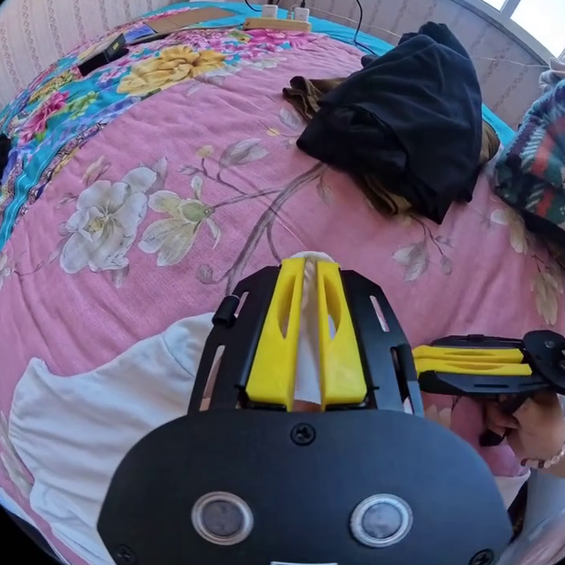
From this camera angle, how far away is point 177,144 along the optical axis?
0.188 meters

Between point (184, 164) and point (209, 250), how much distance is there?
9.5 centimetres

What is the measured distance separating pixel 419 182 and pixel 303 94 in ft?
0.559

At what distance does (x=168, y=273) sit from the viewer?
15.5 cm

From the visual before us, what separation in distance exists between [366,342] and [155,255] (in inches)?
6.17

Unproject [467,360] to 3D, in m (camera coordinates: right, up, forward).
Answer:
(0.115, -0.054, 0.107)

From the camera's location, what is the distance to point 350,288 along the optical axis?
9.7 centimetres

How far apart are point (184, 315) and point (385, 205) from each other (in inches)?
7.64

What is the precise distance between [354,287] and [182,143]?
21.6cm

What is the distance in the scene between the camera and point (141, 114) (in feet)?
0.663

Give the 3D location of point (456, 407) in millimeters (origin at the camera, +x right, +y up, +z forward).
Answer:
(143, -113, 138)

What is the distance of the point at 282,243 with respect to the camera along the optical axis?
167mm

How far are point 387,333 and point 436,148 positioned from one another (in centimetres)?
19.4

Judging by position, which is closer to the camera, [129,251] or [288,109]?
[129,251]

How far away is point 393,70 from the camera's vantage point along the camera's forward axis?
0.464ft

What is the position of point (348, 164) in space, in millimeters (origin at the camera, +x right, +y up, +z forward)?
(60, 109, 183)

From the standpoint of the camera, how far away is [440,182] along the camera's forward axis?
164mm

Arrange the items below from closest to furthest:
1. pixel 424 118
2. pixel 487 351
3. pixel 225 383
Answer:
pixel 225 383 < pixel 487 351 < pixel 424 118

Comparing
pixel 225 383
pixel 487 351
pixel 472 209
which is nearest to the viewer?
pixel 225 383

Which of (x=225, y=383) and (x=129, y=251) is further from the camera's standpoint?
(x=129, y=251)

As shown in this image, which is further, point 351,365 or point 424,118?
point 424,118

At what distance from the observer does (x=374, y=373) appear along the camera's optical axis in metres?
0.065

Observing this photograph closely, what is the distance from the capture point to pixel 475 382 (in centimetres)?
9.3
